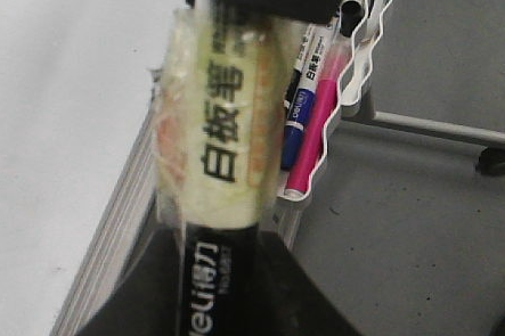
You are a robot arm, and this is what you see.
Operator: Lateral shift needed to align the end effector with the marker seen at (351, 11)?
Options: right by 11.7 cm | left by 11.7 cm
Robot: right by 11.7 cm
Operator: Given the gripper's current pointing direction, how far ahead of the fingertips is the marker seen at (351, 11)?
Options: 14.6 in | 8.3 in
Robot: 14.6 in
